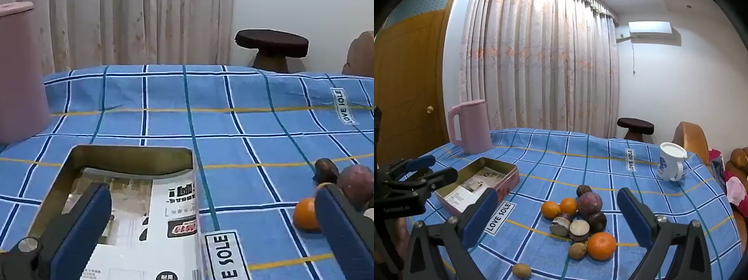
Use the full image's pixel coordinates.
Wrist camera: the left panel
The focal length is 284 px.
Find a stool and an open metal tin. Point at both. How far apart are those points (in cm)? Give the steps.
Stool: at (270, 47), depth ~ 216.6 cm
Open metal tin: at (134, 224), depth ~ 26.8 cm
Difference across the image ~ 81.5 cm
Depth difference = 216.6 - 26.8 = 189.8 cm
Total distance = sqrt(difference across the image**2 + depth difference**2) = sqrt(81.5**2 + 189.8**2) = 206.6 cm
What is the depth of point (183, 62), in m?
2.108
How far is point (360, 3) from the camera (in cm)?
222.2
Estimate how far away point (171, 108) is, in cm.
50.8
